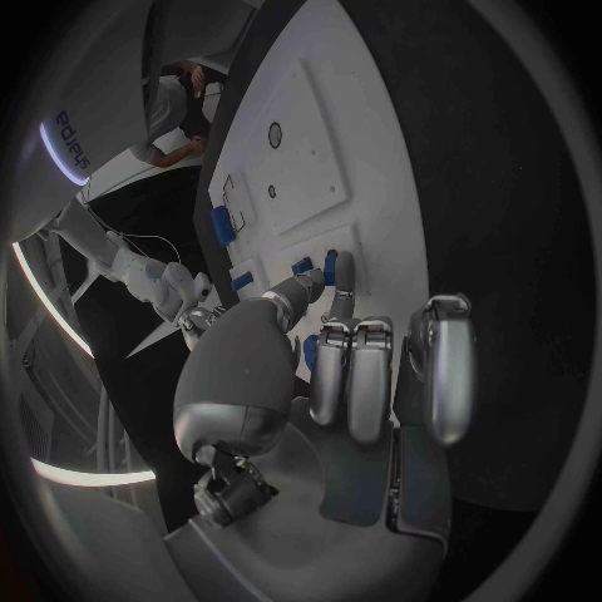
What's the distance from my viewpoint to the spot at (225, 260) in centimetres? 42.2
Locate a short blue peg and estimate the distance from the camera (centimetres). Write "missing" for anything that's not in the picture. (331, 266), 14.0 centimetres
